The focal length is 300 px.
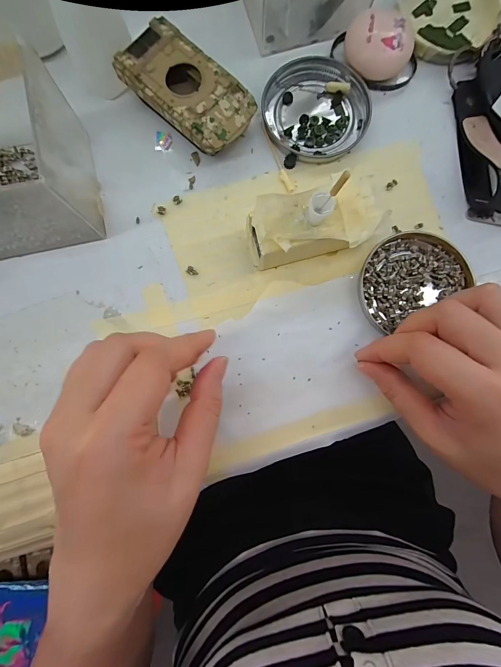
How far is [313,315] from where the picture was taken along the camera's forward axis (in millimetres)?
213

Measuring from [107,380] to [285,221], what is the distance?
0.444 feet

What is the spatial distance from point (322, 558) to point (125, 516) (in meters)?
0.222

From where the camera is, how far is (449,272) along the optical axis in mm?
211

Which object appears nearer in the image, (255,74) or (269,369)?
(269,369)

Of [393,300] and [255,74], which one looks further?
[255,74]

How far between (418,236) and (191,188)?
0.555ft

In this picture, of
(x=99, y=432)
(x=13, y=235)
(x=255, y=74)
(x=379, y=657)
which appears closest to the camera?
(x=99, y=432)

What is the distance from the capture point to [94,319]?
21.2 cm

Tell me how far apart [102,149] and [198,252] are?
0.358 ft

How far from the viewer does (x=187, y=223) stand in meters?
0.220

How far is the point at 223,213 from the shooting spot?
22.1 centimetres

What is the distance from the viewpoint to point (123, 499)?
0.116m

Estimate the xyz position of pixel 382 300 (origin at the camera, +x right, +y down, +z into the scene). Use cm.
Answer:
(9.3, -2.4, 21.0)

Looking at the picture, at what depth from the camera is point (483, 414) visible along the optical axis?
0.468ft

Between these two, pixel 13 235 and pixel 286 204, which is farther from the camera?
pixel 13 235

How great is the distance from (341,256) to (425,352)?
9.4 cm

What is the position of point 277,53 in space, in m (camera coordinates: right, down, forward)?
(0.021, -0.220, 0.234)

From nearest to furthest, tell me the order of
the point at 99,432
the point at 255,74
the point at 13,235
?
the point at 99,432 → the point at 13,235 → the point at 255,74

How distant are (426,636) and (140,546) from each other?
174 millimetres

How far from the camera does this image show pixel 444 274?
21.0cm

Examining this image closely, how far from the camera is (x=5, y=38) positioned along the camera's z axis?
21.5cm

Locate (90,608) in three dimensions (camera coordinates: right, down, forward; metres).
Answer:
(-0.072, 0.124, 0.134)
